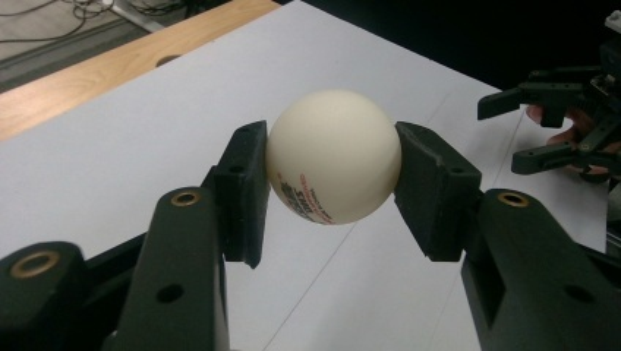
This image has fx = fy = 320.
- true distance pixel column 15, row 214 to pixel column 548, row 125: 0.492 m
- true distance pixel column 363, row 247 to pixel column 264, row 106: 0.197 m
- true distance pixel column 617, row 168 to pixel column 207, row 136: 0.351 m
